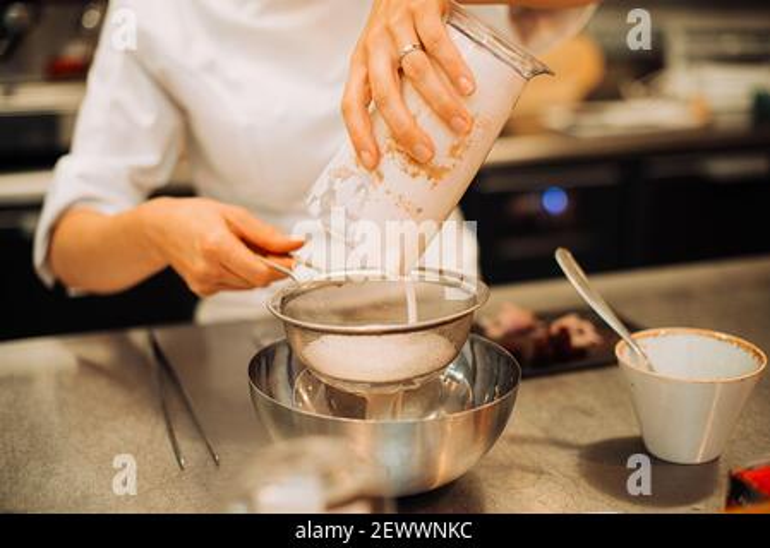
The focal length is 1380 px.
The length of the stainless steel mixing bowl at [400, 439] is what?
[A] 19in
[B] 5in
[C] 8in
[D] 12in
C
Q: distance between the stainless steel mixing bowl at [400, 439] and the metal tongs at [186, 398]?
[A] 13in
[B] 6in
A
